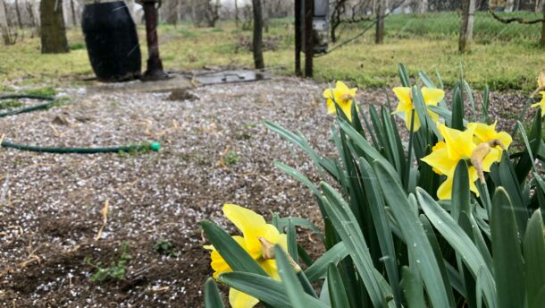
**Question:** Which of the daffodil petal at <243, 218> and the small green weed at <113, 268> is the camera farther from?
**Answer:** The small green weed

**Question:** How broad is the small green weed at <113, 268>?
**Answer:** 0.085 m

